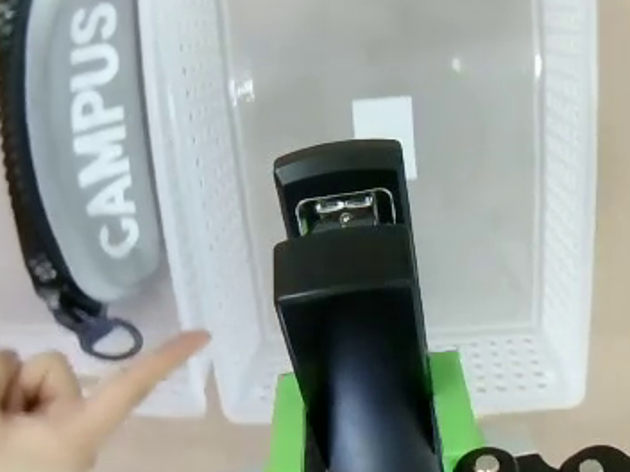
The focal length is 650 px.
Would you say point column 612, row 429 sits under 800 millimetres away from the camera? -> Yes
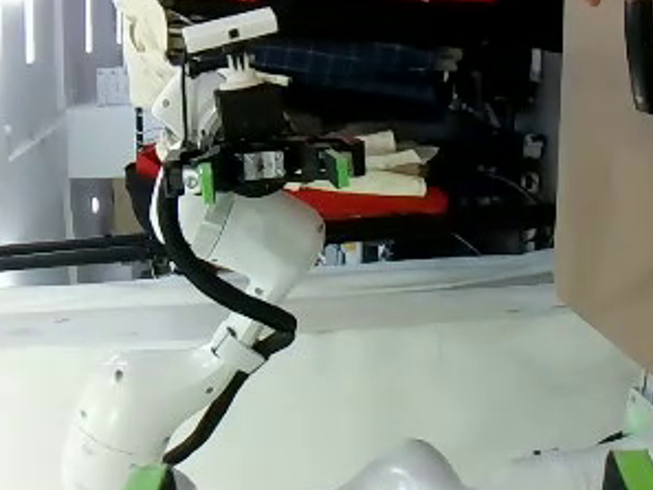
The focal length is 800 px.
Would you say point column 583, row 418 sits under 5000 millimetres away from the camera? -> Yes
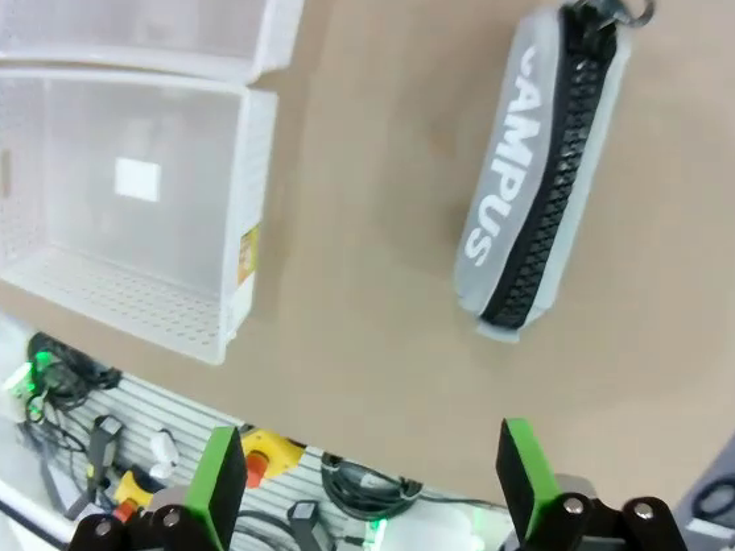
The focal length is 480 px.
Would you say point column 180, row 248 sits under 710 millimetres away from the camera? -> Yes
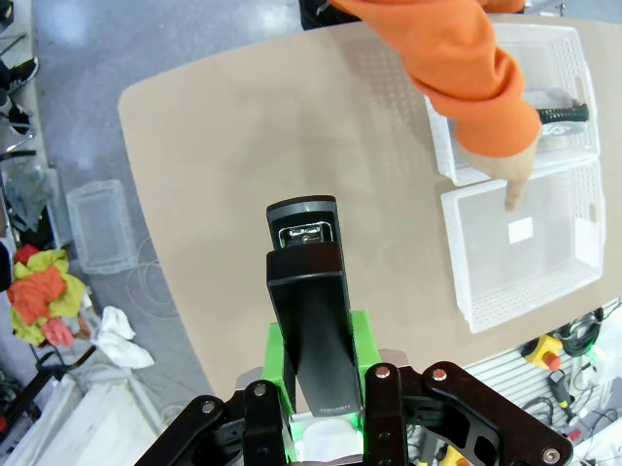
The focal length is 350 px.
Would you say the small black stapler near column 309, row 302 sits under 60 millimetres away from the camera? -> No
